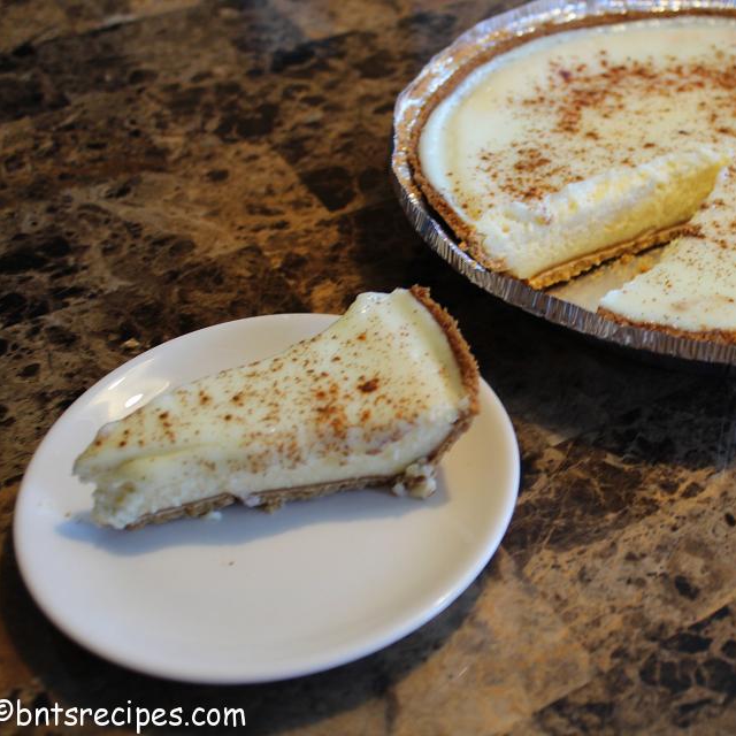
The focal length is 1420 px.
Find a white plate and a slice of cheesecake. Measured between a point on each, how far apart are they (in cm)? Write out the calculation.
White plate: at (248, 552), depth ≈ 45.7 cm
Slice of cheesecake: at (296, 421), depth ≈ 46.3 cm
Offset across the image ≈ 4.4 cm
Depth offset = 46.3 - 45.7 = 0.6 cm
Distance = √(offset across the image² + depth offset²) = √(4.4² + 0.6²) = 4.4 cm
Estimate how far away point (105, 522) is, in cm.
45.0
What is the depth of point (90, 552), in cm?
44.7
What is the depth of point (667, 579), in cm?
47.4
